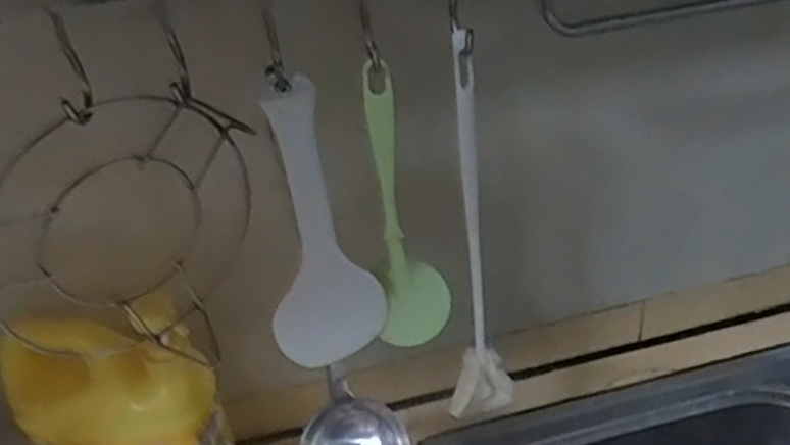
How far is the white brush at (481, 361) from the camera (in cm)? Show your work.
Edge pixels: (471, 29), (468, 416)
Actual size across the view ~ 23.4 cm
Apparent size = sqrt((471 - 468)**2 + (416 - 29)**2) = 387 px
Focal length ~ 770 px
Distance from the camera = focal length * actual size / apparent size = 770 * 23.4 / 387 = 46.6 cm
